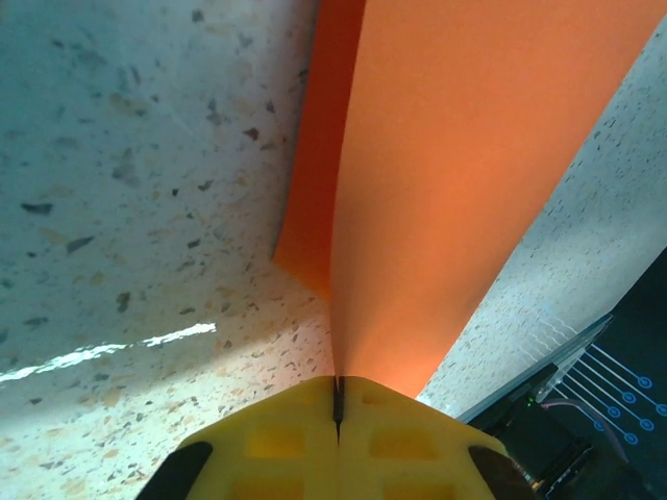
Q1. Report the depth value at the surface at (361,89). In centimetres, please. No need to be exact.
A1. Approx. 7cm

Q2. Let me know the depth of the surface at (337,286). In centimetres, please. No need to be exact.
A2. Approx. 9cm

Q3. Estimate the true distance between the surface at (25,432) and the surface at (204,167). In centimetres, please. No need to be exact.
A3. Approx. 6cm

Q4. How far from the surface at (148,81) is the surface at (361,89) in centimetres? No need to be exact.
A4. Approx. 3cm

Q5. distance camera the surface at (365,53)
In centimetres, please. No need to be exact.
A5. Approx. 6cm

Q6. Estimate depth: the surface at (498,413). In centimetres, please. No need to be exact.
A6. Approx. 41cm

